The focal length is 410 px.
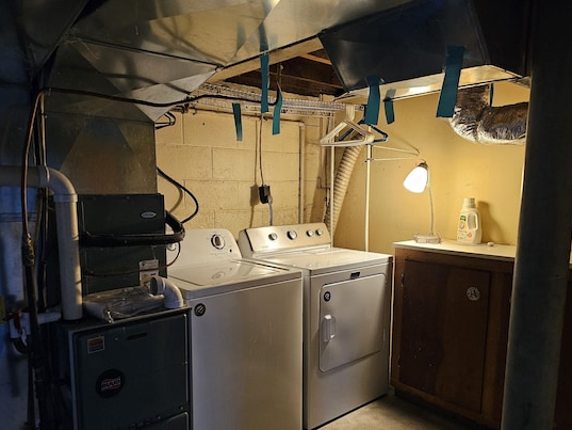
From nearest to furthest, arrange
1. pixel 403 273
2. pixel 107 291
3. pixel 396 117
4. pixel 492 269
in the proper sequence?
pixel 107 291
pixel 492 269
pixel 403 273
pixel 396 117

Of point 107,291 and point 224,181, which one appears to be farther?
point 224,181

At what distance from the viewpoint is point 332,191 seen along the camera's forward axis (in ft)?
10.7

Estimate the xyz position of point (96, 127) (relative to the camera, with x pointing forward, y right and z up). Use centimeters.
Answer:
(174, -82, 38)

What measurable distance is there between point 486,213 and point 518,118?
74 cm

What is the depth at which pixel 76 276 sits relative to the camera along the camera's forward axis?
1494 millimetres

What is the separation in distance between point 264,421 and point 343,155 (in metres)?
2.05

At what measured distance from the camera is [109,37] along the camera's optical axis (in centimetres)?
125

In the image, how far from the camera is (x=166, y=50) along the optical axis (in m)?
1.35

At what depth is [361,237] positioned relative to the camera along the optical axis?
344cm

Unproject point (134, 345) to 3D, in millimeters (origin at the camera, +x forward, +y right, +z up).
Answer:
(1533, -577, -495)

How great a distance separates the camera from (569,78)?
3.85 ft

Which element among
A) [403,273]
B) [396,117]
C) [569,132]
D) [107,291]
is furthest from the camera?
[396,117]

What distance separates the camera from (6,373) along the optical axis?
1553 millimetres

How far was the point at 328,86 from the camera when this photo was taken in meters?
3.21

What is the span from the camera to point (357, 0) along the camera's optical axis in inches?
45.6

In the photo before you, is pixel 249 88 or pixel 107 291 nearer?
pixel 107 291

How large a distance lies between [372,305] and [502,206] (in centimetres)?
104

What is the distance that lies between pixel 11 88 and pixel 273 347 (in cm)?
166

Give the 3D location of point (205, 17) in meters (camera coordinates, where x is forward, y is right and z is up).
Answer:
(1.13, -0.23, 0.55)

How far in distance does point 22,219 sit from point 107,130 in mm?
526

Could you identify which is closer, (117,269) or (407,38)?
(407,38)

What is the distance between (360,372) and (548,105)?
1985mm
